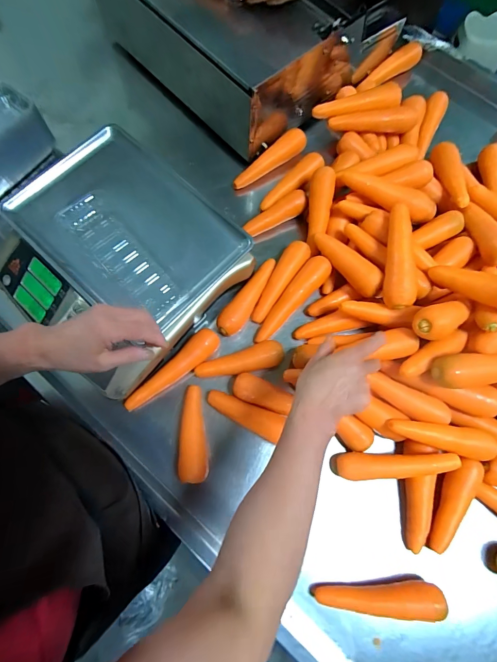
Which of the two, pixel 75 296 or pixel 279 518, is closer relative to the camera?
pixel 279 518

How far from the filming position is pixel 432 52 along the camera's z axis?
0.802m

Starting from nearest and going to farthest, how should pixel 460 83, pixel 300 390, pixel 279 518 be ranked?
pixel 279 518 → pixel 300 390 → pixel 460 83

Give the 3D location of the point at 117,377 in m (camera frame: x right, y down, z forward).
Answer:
(-0.203, 0.073, 0.507)

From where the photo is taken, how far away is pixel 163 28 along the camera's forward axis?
2.058 ft

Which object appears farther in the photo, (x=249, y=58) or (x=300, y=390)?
(x=249, y=58)

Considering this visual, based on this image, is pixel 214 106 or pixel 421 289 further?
pixel 214 106

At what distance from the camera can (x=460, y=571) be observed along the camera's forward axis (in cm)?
50.3

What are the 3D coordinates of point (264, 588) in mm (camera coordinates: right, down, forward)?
(12, 211, 263)

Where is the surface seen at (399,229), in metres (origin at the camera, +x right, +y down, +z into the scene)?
(0.239, -0.159, 0.535)

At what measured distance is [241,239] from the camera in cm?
52.7

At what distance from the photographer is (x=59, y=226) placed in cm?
52.1

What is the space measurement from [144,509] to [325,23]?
2.703ft

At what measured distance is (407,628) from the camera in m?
0.466

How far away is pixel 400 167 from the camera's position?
64.1 cm

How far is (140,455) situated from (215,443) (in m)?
0.123

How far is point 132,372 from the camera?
1.656 feet

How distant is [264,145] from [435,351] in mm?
516

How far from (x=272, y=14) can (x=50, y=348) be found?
0.673m

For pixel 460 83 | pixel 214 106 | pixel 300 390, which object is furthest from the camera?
pixel 460 83

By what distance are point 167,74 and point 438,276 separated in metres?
0.700

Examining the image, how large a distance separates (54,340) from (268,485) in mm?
271

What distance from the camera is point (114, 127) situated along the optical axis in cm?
57.7
